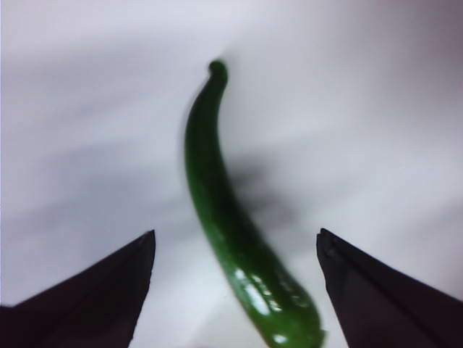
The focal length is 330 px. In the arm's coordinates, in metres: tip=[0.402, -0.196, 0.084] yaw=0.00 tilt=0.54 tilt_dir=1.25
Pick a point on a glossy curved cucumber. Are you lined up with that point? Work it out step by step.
Glossy curved cucumber: at (231, 225)
Going straight down, the gripper lands at: (225, 238)
Offset right in the image ≈ 0.003 m
Offset up in the image ≈ 0.007 m
Image right, in the arm's axes = (cos(yaw), sin(yaw)) = (cos(0.00), sin(0.00)) = (1.000, 0.000)
Image up, in the arm's axes = (-sin(yaw), cos(yaw)) = (0.000, 1.000)
Move = offset right × image right + offset up × image up = 0.003 × (1.000, 0.000) + 0.007 × (0.000, 1.000) = (0.003, 0.007) m
New position = tip + move = (0.402, -0.196) + (0.003, 0.007) = (0.405, -0.189) m
Distance to move = √(0.003² + 0.007²) = 0.008 m
Lined up (within 0.02 m)? 0.008 < 0.02, so yes
